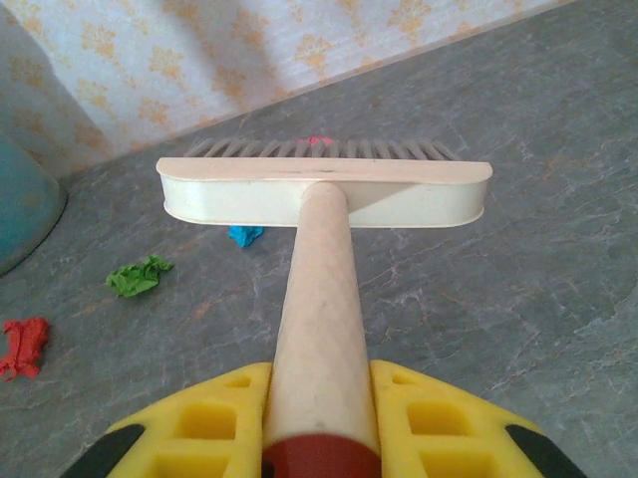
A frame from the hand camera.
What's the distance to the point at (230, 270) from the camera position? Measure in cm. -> 41.1 cm.
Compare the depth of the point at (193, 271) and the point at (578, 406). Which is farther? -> The point at (193, 271).
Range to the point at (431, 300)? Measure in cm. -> 31.2 cm.
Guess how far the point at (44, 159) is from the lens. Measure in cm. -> 72.3 cm.
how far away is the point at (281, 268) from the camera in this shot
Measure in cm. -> 38.7 cm.
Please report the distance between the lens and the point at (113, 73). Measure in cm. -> 59.6 cm.
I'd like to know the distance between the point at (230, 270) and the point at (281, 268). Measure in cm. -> 6.1 cm.
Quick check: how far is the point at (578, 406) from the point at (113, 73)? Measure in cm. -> 69.7 cm.
